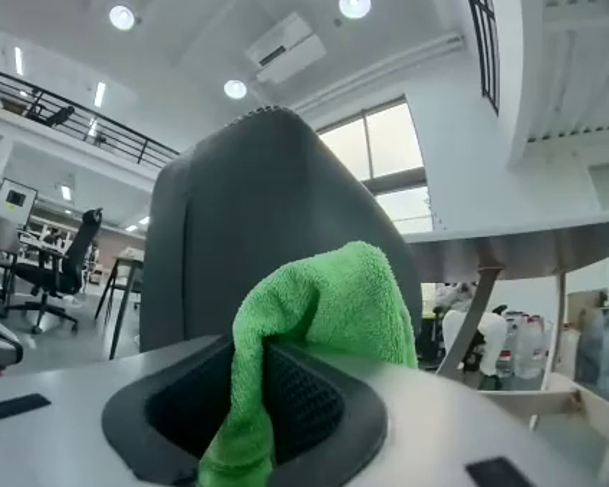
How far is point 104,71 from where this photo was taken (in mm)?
2850

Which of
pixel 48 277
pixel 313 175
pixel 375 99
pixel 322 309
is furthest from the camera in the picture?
pixel 375 99

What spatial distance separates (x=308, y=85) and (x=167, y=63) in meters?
3.756

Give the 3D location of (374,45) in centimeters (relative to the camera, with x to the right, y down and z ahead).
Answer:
(149.9, -355.4, 317.9)

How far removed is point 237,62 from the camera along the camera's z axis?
414.9 centimetres

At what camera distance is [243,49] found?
3.817 m

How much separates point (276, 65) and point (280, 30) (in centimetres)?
76.1

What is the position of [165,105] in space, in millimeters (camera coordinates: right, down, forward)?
(-3407, -3616, 4201)

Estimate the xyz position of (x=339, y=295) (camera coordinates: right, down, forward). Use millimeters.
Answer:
(16, 22, 96)

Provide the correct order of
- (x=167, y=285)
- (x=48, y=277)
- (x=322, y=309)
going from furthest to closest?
(x=48, y=277) > (x=167, y=285) > (x=322, y=309)

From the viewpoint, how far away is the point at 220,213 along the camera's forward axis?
7.80 inches

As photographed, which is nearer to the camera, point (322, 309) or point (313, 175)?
point (322, 309)

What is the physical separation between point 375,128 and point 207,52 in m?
4.290

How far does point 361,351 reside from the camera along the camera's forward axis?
10.0 cm

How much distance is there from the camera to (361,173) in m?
4.140

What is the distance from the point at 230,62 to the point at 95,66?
11.362ft

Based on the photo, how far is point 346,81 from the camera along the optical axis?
12.493 ft

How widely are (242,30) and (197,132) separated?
9.404 feet

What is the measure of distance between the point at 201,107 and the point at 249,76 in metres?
1.598

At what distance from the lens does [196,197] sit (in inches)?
8.79

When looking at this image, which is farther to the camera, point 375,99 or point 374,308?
point 375,99

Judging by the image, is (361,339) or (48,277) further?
(48,277)

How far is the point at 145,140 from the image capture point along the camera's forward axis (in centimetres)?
368.7
